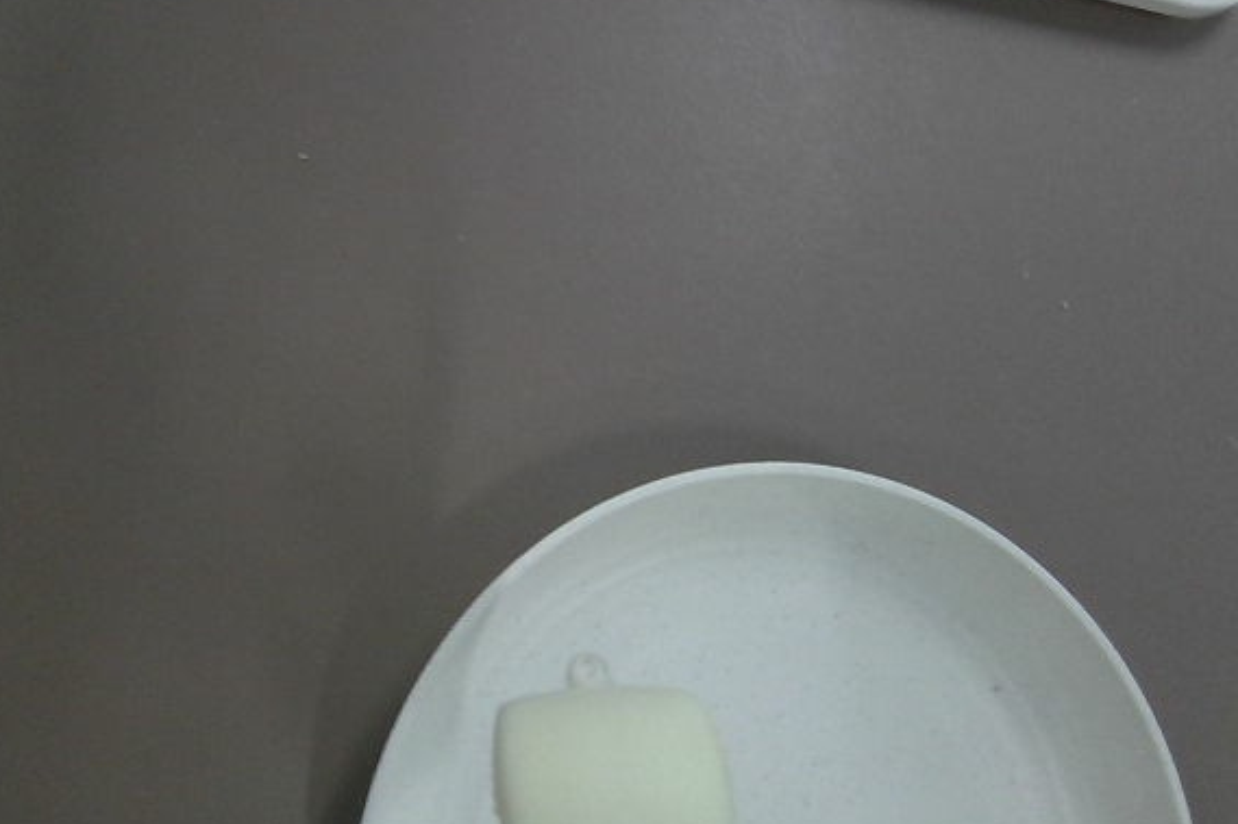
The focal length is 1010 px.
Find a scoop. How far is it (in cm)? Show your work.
Location: (612, 781)
Opposite edges: (494, 780), (727, 780)
Size in pixels = 727 - 494 = 233 px
Real size ≈ 3.2 cm
Depth = focal length × real size / size in pixels = 1010 × 3.2 / 233 = 13.9 cm
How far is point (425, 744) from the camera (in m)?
0.228
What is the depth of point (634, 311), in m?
0.280
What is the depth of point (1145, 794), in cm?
24.6
